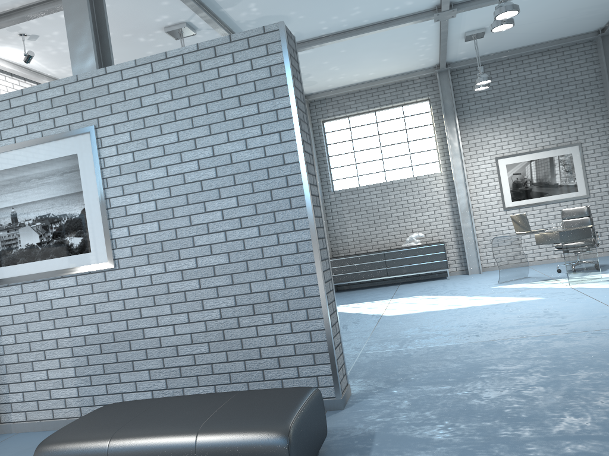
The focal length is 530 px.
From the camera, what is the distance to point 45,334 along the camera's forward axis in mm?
3840

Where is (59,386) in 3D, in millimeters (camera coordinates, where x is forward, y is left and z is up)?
(3816, 1775, -1151)

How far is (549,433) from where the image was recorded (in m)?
2.51

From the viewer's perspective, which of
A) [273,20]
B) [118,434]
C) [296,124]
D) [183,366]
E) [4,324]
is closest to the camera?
[118,434]

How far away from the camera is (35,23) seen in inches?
236

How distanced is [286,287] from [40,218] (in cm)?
190

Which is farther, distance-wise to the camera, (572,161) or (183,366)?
(572,161)

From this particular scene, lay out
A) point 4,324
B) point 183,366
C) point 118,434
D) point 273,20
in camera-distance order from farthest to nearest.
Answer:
point 273,20, point 4,324, point 183,366, point 118,434

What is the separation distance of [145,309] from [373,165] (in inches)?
304

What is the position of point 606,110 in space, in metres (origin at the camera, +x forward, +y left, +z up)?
(9.50, -5.44, 2.12)

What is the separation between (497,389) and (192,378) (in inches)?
77.5

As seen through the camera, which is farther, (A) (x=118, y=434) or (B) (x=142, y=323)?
(B) (x=142, y=323)

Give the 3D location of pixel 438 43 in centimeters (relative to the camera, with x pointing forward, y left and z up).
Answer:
(872, -221, 306)

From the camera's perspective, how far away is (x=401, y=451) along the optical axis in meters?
2.56

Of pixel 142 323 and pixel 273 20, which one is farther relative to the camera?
pixel 273 20

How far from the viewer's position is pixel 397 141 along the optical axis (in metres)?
10.6

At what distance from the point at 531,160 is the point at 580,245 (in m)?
3.25

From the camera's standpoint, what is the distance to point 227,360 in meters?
3.50

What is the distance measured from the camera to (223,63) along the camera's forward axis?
3480 mm

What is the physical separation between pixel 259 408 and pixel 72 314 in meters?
1.99

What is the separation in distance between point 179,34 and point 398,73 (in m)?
4.82

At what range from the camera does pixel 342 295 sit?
9708mm

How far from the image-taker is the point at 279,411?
2.37 metres
